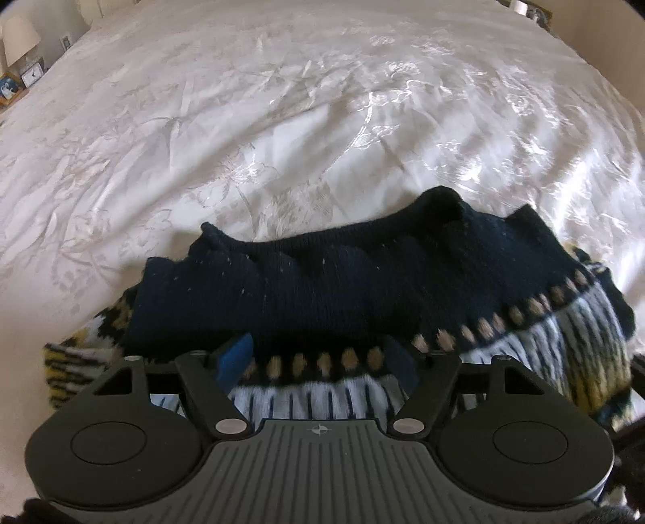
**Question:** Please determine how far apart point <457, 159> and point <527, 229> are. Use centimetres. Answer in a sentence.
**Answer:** A string stretched from point <457, 159> to point <527, 229> would measure 8.6cm.

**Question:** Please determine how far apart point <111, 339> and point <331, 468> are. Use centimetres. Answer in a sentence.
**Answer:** A string stretched from point <111, 339> to point <331, 468> would measure 16.0cm.

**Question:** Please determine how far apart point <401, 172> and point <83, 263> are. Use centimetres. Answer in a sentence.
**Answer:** A string stretched from point <401, 172> to point <83, 263> would measure 25.6cm.

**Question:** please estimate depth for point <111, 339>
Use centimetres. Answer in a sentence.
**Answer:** The distance from the camera to point <111, 339> is 14.6cm.

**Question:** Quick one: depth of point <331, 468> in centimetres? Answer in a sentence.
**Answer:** Point <331, 468> appears at a camera distance of 4.9cm.

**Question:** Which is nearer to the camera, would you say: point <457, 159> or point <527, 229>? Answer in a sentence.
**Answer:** Of the two, point <457, 159> and point <527, 229>, the one nearest the camera is point <527, 229>.

